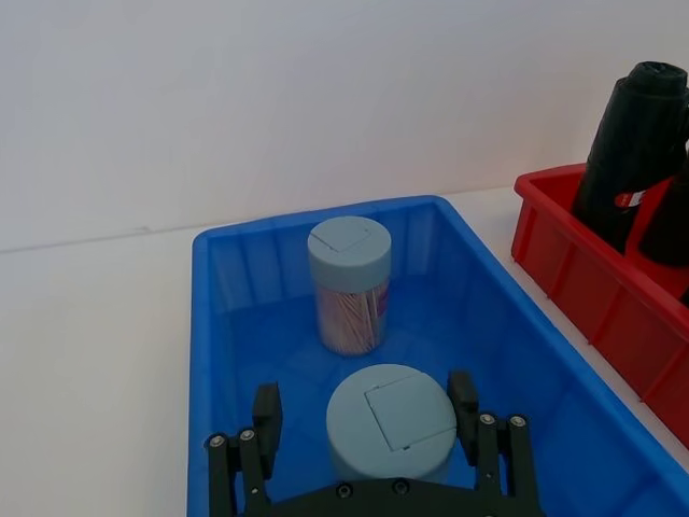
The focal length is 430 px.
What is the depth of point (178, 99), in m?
0.327
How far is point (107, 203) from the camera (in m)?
0.363
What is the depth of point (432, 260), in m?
0.319
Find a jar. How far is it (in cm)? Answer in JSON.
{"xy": [350, 247], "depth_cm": 23.4}
